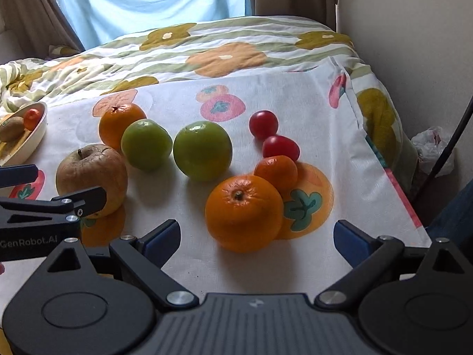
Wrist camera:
(1) Hey, how wide's the large orange near (243, 212)? (Unit: meters)
Solution: Approximately 0.055 metres.
(2) Estimate the distance that separates the small mandarin near (275, 172) and the wrinkled yellow-brown apple near (92, 175). (Unit: meters)
Solution: Approximately 0.150 metres.
(3) Which lies at a shorter distance from the camera: the small mandarin near (275, 172) or the large orange near (243, 212)?
Solution: The large orange.
(4) How far apart, point to point, are the cream bowl near (35, 142) and the large orange near (243, 212)? (Unit: meters)
Solution: Approximately 0.348 metres.
(5) At what distance from the camera does the wrinkled yellow-brown apple near (92, 175) appear? (Unit: meters)
Solution: Approximately 0.180 metres.
